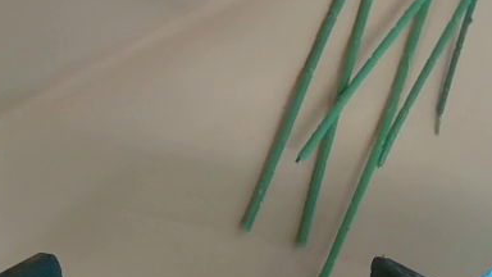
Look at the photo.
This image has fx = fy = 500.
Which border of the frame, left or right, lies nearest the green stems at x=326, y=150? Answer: right
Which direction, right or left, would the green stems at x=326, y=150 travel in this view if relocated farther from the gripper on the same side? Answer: right
